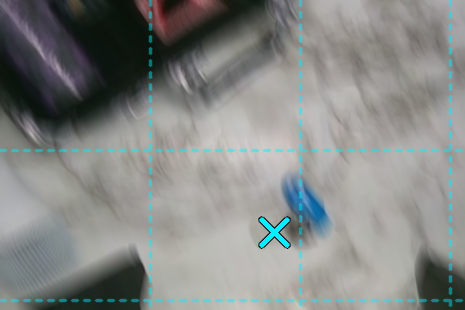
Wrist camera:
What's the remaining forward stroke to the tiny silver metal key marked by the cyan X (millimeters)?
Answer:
153mm
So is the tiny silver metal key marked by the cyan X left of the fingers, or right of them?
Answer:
left
